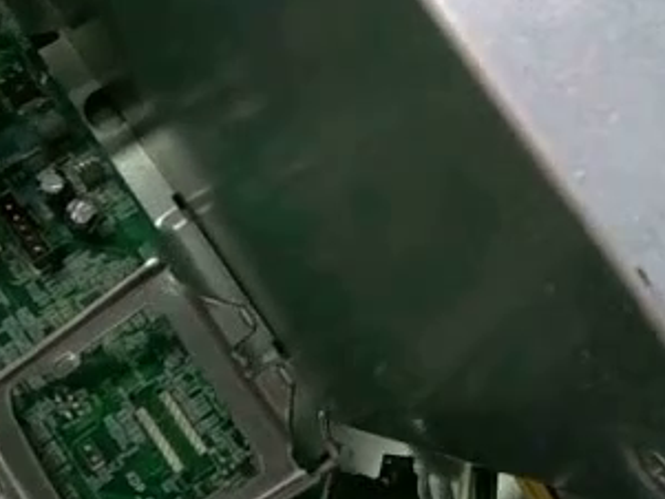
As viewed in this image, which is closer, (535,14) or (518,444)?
(535,14)

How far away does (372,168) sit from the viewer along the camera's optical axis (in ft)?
0.27

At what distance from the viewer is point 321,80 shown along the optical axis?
7.7 cm

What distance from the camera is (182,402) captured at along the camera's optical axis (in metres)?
0.19

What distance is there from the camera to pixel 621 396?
0.06 metres

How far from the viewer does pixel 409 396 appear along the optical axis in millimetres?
123

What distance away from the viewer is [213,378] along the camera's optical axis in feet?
0.62

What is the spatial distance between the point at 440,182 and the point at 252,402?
0.13 m

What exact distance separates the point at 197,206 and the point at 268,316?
1.11 inches

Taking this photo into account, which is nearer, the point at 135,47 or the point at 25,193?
the point at 135,47

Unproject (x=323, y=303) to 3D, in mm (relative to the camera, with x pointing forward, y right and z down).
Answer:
(136, -1, 8)

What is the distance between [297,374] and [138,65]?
3.11 inches

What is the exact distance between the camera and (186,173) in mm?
171

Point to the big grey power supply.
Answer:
(564, 133)

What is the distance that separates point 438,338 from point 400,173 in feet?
0.09

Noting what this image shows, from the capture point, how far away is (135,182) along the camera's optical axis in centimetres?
19.5

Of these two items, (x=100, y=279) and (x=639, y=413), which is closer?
(x=639, y=413)

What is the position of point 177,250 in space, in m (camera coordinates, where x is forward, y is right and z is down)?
(0.192, -0.034, 0.000)
